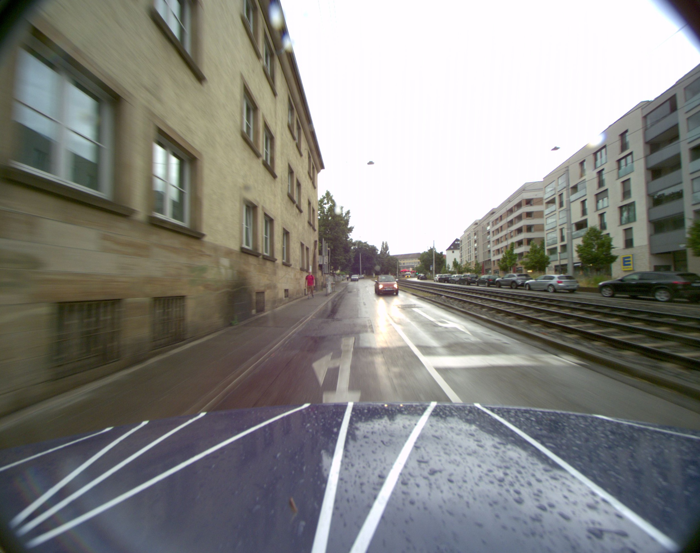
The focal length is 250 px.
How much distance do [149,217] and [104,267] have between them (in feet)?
4.29

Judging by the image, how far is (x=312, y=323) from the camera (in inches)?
348

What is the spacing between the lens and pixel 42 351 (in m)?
2.98

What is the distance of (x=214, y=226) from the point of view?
6391 millimetres

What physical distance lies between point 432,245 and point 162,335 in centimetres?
7024

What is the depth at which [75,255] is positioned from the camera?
3.24m

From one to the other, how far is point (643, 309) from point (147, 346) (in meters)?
14.8

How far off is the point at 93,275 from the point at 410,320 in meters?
7.32

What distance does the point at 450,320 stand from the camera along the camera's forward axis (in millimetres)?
7883

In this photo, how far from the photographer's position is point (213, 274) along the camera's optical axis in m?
6.31

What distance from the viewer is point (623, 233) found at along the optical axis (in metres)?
29.4

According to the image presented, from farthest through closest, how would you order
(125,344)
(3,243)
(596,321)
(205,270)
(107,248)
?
(596,321)
(205,270)
(125,344)
(107,248)
(3,243)

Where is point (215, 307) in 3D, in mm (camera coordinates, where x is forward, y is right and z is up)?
(6376, -3534, -737)

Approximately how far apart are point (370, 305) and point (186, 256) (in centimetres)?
851

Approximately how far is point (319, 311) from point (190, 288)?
247 inches

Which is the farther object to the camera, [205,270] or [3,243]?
[205,270]

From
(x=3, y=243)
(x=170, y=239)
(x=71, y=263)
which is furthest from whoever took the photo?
(x=170, y=239)

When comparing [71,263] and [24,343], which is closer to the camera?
[24,343]

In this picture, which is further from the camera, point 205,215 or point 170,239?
point 205,215

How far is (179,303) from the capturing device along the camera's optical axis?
201 inches

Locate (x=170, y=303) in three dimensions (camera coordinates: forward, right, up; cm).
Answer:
(487, -359, -47)

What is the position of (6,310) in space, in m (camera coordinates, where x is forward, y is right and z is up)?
(2.60, -3.65, -0.33)

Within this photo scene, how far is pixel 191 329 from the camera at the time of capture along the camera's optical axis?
17.9ft
